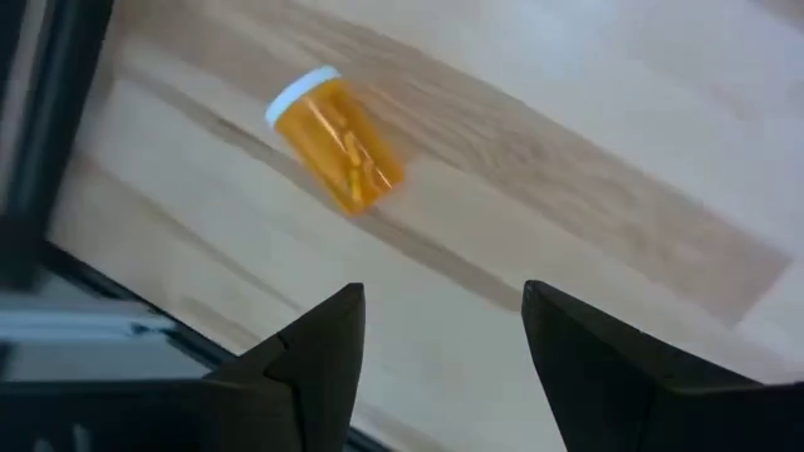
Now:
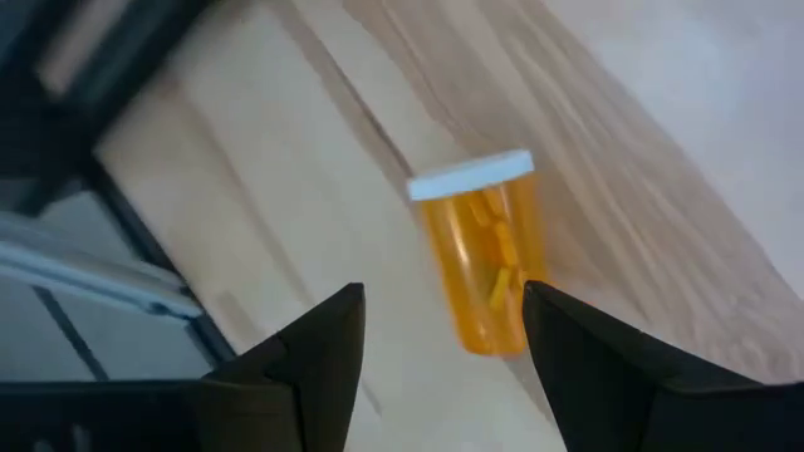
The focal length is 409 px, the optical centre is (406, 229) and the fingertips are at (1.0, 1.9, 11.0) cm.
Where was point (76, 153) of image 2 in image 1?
[32, 246]
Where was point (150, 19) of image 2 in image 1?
[43, 114]
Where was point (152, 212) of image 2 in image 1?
[108, 264]
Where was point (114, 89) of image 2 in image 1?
[41, 185]
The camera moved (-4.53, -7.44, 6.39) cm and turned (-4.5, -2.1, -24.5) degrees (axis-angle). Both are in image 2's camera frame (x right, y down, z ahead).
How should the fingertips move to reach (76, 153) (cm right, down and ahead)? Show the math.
Match in image 1: (32, 246)
Lens distortion: small
Without the rotation = (32, 246) rotated by (4.5, 2.1, 24.5) degrees = (86, 64)
Parallax in y = 64 - 153 = -89 px
Pixels from centre = 64 - 229 = -165 px
Depth = (focal length × move down - pixels from centre × move ahead) / parallax = (409 × (-7.44) - (-165) × 6.39) / (-89) = (-3042.96 - (-1054.35)) / (-89) = -1988.61 / (-89) = 22.3 cm
Right of the camera ≈ -18.3 cm
Down from the camera ≈ -4.2 cm
Offset = (right, down, depth) - fingertips = (-18.3, -4.2, 22.3) - (1.0, 1.9, 11.0) = (-19.3, -6.1, 11.3) cm
Would closing now pinch that exact spot? no
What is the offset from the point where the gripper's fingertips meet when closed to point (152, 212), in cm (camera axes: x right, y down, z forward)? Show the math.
Match in image 1: (108, 264)
Lens distortion: small
Without the rotation = (108, 264) rotated by (4.5, 2.1, 24.5) degrees = (146, 111)
Parallax in y = 111 - 212 = -101 px
Pixels from centre = 111 - 229 = -118 px
Depth = (focal length × move down - pixels from centre × move ahead) / parallax = (409 × (-7.44) - (-118) × 6.39) / (-101) = (-3042.96 - (-754.02)) / (-101) = -2288.94 / (-101) = 22.7 cm
Right of the camera ≈ -14.3 cm
Down from the camera ≈ -1.0 cm
Offset = (right, down, depth) - fingertips = (-14.3, -1.0, 22.7) - (1.0, 1.9, 11.0) = (-15.3, -2.9, 11.7) cm
Would closing now pinch that exact spot? no
